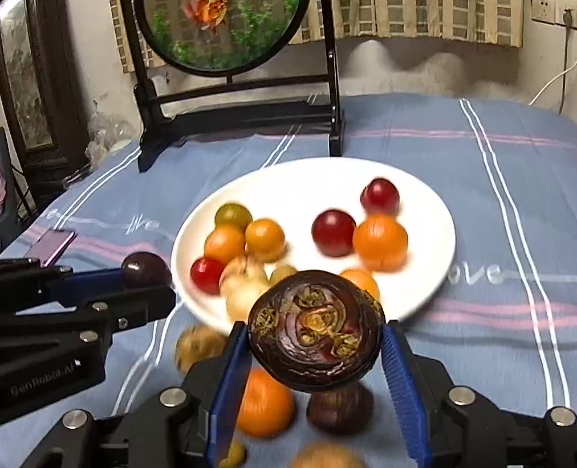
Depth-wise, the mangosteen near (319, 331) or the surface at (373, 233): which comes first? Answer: The mangosteen near (319, 331)
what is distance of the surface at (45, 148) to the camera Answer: 140.9 cm
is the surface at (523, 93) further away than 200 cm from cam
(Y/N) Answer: N
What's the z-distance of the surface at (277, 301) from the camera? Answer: 11.5 cm
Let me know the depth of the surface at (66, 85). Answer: 125.6 cm
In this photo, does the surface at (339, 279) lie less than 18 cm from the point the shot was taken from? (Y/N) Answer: Y
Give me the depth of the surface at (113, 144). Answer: 139.2 cm
